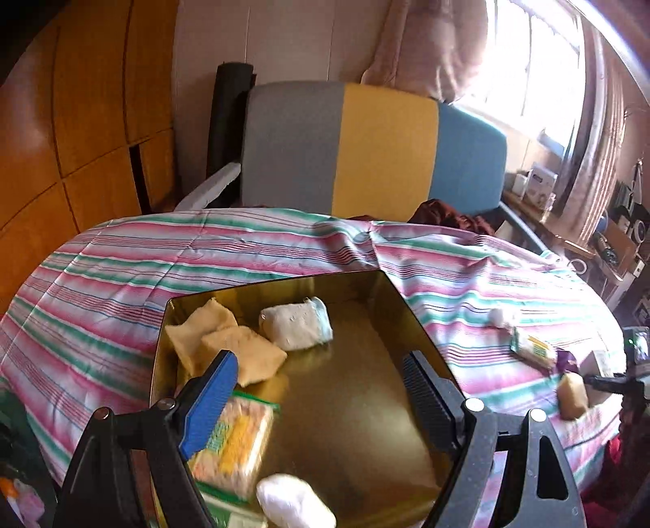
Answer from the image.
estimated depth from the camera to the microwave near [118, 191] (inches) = microwave not found
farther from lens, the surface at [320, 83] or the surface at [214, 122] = surface at [214, 122]
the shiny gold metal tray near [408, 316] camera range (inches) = 10.6
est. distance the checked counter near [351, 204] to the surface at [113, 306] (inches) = checked counter not found
